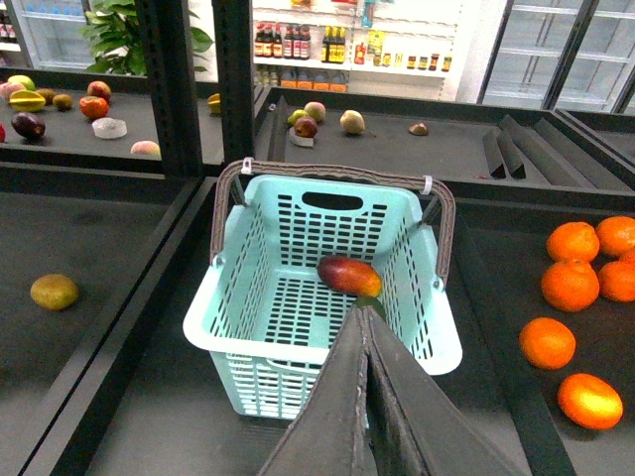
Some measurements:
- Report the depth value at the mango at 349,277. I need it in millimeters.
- 701 mm
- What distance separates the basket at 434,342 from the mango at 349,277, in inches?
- 10.9 in
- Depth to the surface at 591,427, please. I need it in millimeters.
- 528 mm
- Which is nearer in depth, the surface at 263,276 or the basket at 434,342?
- the basket at 434,342
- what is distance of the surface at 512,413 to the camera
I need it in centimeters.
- 55.8 cm
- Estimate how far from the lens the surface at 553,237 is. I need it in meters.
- 0.862 m
